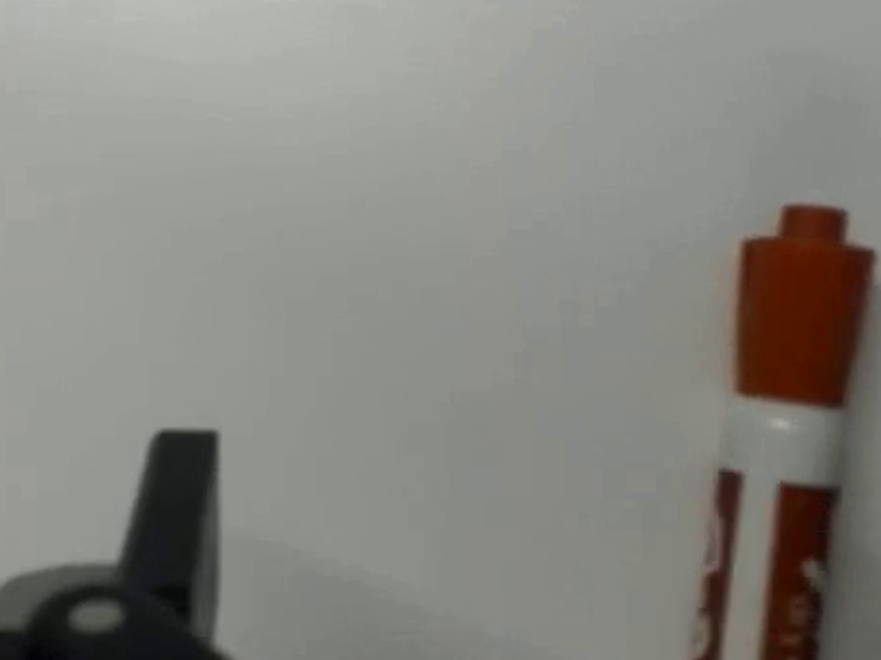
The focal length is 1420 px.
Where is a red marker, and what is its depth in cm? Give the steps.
Pixel: (804, 268)
Endpoints: (715, 499), (830, 515)
Apparent size = sqrt((830 - 715)^2 + (515 - 499)^2) = 116 px
Real size ≈ 1.6 cm
Depth = focal length * real size / apparent size = 1420 * 1.6 / 116 = 19.6 cm
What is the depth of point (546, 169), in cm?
21.6
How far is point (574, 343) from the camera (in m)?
0.217
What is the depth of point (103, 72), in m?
0.220
